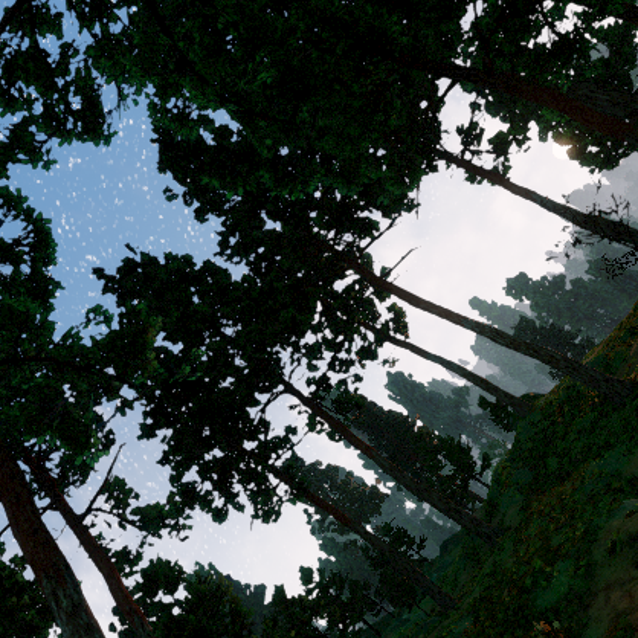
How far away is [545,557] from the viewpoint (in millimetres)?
15259

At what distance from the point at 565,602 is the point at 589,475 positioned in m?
8.79

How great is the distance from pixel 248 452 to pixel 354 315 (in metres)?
10.2

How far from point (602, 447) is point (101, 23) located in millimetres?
23189

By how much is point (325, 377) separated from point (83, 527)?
86.6 feet

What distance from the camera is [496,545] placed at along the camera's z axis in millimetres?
21400

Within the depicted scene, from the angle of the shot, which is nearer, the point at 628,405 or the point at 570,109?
the point at 570,109

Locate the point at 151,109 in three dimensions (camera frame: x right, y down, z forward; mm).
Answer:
(-3960, -4850, 11680)

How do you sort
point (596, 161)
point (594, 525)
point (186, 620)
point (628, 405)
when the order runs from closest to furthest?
point (594, 525) < point (628, 405) < point (186, 620) < point (596, 161)

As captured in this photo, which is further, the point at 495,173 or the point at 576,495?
the point at 495,173

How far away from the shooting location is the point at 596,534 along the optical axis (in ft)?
42.3

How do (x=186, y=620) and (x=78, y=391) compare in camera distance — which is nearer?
(x=186, y=620)

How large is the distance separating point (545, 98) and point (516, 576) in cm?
1490

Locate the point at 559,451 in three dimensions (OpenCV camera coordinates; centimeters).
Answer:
(1190, 671, 2447)

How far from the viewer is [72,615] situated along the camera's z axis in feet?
26.1

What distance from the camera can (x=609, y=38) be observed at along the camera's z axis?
5475 cm

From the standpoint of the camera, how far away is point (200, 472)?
26669 millimetres

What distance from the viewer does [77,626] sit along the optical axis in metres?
7.85

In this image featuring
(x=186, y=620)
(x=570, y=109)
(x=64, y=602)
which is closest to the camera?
(x=64, y=602)

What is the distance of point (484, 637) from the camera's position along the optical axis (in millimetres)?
13536

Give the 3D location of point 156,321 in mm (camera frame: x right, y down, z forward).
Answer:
(-4254, 114, 12509)

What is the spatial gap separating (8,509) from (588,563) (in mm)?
13418

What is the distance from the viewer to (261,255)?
4275cm
